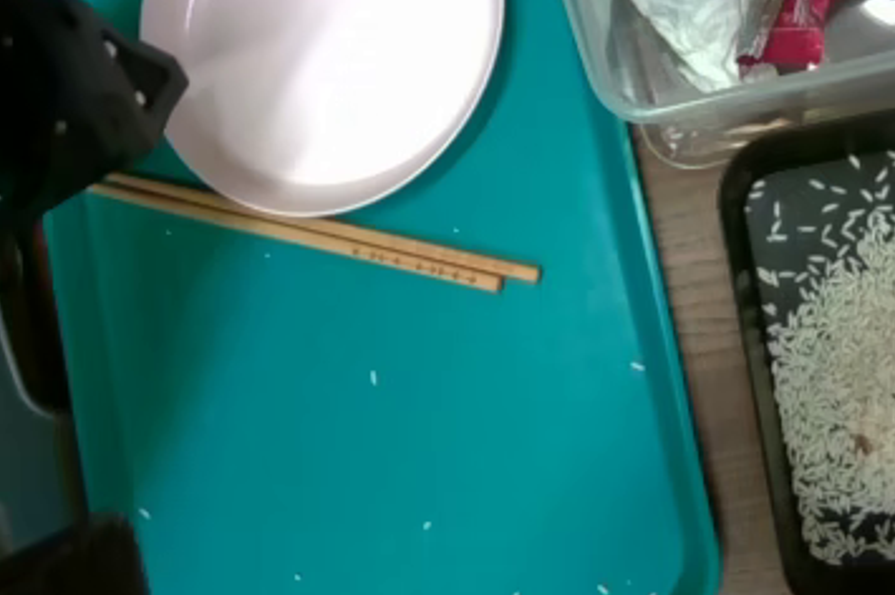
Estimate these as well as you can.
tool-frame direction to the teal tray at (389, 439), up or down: down
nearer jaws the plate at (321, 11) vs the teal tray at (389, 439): the teal tray
